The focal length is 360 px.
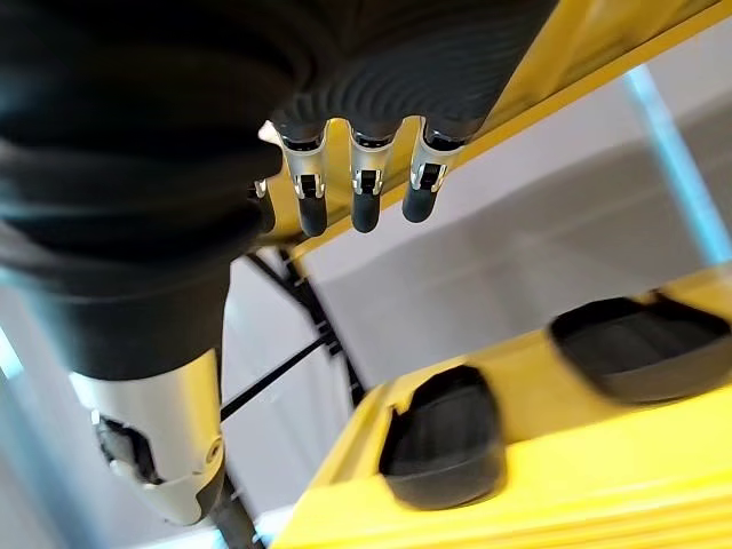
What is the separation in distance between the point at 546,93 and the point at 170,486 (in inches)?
25.09

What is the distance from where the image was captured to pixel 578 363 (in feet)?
1.34

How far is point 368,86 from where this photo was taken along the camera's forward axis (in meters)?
0.08

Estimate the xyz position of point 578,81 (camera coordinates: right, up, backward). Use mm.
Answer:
(324, 299, -513)

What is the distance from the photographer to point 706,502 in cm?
23.3

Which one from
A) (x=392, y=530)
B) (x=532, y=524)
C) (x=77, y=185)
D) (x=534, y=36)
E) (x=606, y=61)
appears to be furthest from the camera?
(x=606, y=61)

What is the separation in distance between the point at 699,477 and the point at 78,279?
1.195ft

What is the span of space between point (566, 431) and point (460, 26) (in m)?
0.40

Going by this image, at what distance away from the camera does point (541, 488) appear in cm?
30.6

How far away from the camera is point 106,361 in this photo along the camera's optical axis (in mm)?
62

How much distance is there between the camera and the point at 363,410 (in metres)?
0.65

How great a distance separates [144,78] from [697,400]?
0.43m

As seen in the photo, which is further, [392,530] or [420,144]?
[392,530]

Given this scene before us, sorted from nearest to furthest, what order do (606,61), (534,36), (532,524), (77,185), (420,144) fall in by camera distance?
(77,185)
(534,36)
(420,144)
(532,524)
(606,61)

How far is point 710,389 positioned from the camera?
311 millimetres

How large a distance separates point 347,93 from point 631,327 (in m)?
0.50

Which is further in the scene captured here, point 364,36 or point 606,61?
point 606,61

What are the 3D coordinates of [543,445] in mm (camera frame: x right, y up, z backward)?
(189, -148, -353)

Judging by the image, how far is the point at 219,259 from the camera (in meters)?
0.06

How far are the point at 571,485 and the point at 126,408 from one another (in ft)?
1.13

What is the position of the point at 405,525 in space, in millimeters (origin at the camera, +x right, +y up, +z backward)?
(52, -217, -339)

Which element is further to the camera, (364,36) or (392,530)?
(392,530)

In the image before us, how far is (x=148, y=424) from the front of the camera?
0.07m
